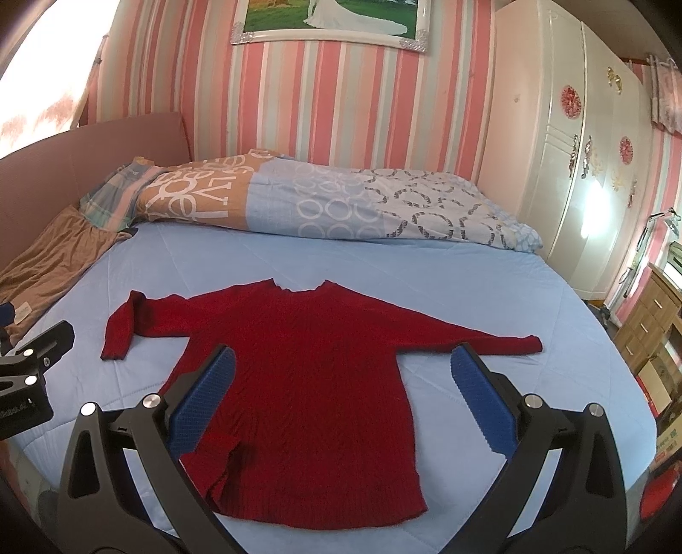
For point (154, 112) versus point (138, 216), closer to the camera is point (138, 216).
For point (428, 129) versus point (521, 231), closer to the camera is point (521, 231).
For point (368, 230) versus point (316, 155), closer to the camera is point (368, 230).
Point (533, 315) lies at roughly 25.2 in from the camera.
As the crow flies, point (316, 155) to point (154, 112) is 50.3 in.
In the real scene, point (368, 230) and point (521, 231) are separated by 30.1 in, point to point.
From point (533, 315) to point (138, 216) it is 63.4 in.
